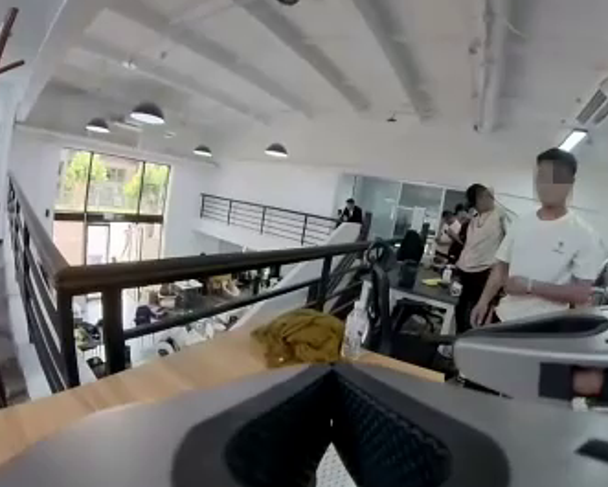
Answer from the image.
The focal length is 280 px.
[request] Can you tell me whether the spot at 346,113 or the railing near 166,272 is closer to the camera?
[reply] the railing near 166,272
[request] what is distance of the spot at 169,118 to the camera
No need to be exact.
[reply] 6.3 m
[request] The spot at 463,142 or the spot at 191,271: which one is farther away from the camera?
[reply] the spot at 463,142
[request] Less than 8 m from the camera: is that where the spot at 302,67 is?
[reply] yes
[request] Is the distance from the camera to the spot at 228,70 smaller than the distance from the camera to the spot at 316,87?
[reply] yes
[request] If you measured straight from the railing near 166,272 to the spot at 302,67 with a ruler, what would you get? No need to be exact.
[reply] 4.8 m
